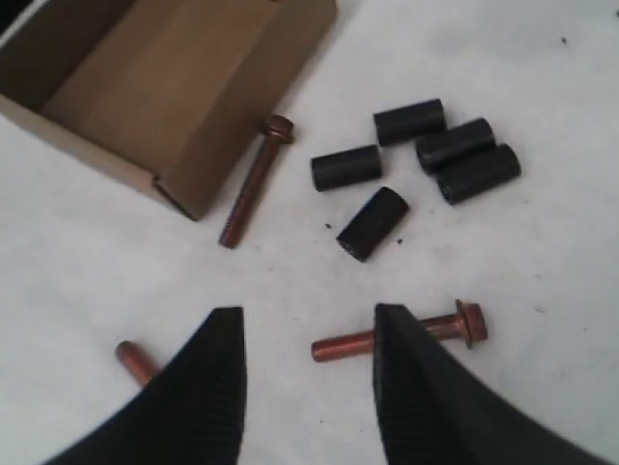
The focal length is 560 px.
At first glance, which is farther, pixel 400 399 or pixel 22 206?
pixel 22 206

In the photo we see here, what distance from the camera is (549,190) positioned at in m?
0.273

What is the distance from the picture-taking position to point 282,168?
30.9cm

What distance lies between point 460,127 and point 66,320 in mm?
227

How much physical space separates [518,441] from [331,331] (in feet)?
0.653

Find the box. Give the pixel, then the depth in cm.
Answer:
[164, 60], 36.0 cm

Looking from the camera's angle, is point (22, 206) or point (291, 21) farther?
point (22, 206)

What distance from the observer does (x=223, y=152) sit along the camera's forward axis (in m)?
0.294

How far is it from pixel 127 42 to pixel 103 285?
6.78 inches

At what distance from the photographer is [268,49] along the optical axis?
0.292 metres

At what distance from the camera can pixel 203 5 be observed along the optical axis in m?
0.374

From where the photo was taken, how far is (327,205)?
295 mm

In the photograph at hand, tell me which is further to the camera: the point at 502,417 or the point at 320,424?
the point at 320,424

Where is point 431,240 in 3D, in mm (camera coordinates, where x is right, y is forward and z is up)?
(59, 275, -4)

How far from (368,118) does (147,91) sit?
0.145 metres

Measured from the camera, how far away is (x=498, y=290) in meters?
0.259

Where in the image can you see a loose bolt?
(350, 346)

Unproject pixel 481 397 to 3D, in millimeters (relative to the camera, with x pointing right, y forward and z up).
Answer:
(24, 82, -23)

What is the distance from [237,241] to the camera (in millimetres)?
296
